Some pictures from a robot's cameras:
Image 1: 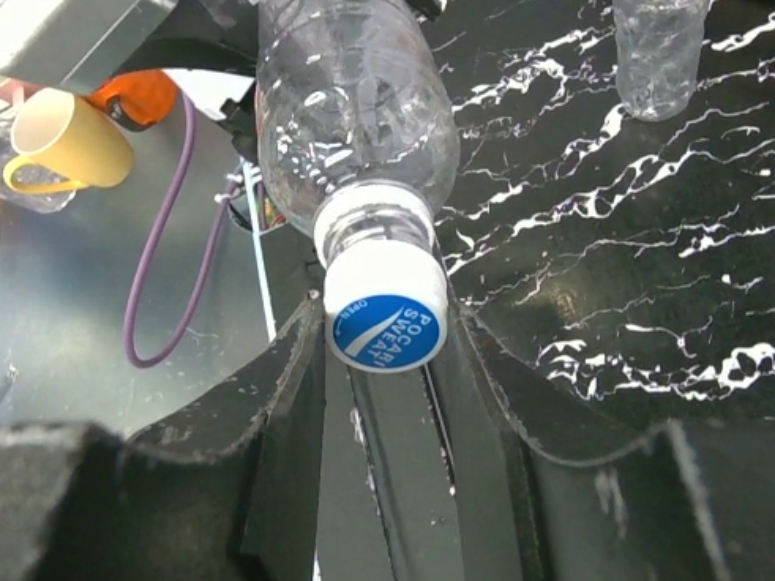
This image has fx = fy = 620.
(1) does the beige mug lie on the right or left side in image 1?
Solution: left
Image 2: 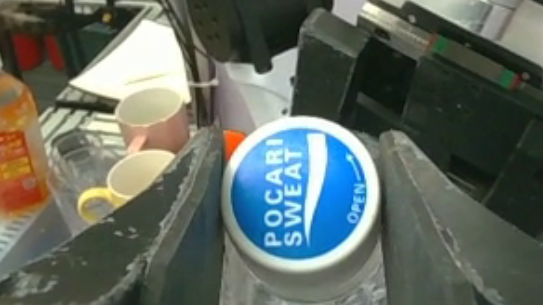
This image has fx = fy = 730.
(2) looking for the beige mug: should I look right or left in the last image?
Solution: left
